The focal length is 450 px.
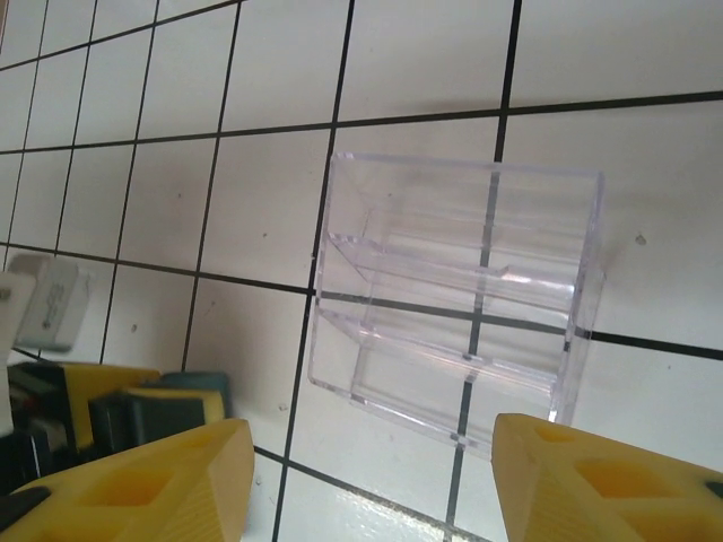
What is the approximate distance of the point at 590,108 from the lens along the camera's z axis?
196 mm

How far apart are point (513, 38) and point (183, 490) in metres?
0.234

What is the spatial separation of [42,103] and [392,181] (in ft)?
1.404

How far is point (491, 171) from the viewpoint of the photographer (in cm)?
21.5

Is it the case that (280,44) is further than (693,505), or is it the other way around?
(280,44)

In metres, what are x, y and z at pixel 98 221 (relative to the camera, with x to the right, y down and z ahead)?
(-0.227, -0.047, 0.383)

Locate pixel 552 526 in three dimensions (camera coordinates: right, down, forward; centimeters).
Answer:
(2.8, 3.7, 6.5)

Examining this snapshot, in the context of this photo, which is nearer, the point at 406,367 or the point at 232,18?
the point at 406,367

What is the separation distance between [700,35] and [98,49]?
18.17 inches

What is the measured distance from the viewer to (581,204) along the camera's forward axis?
194mm

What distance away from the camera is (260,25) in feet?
1.003

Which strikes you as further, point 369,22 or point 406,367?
point 369,22

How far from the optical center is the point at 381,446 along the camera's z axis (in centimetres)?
23.0

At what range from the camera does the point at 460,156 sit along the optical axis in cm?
22.4

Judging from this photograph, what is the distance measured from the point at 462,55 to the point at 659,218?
0.124 metres

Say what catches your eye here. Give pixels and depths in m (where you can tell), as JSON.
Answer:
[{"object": "clear tray", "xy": [452, 305]}, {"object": "teal card holder", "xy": [206, 381], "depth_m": 0.278}]

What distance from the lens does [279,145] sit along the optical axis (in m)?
0.286

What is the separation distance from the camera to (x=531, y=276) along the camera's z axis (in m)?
0.201
